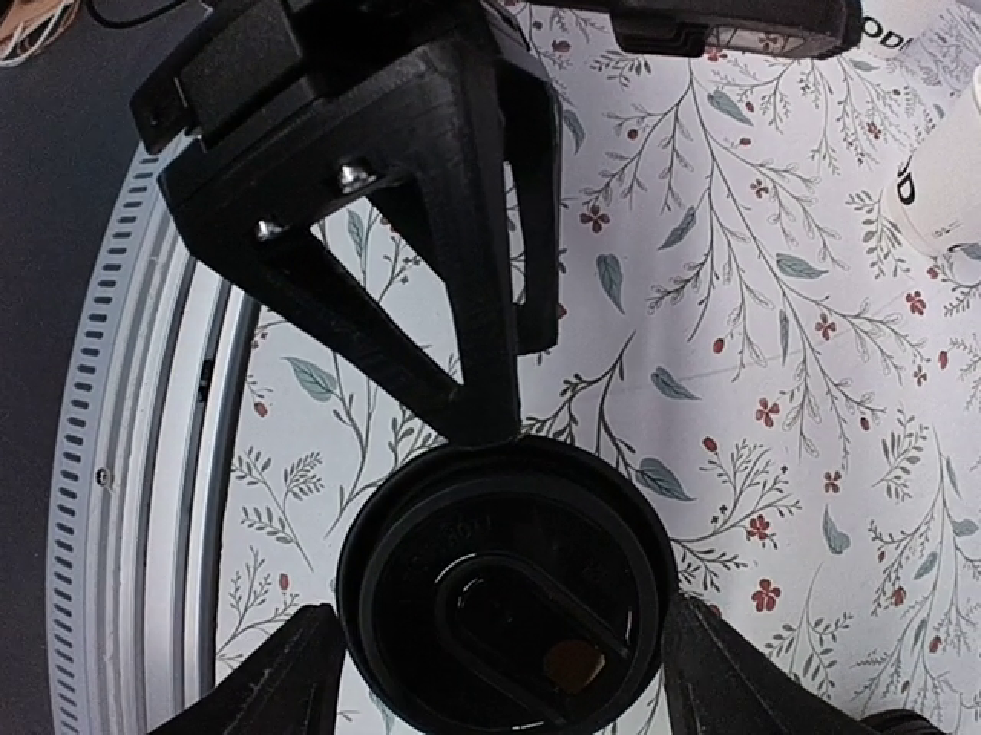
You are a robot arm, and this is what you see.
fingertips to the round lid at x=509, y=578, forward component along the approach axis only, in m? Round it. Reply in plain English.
The axial distance from the jaws to the round lid at x=509, y=578 is 0.02 meters.
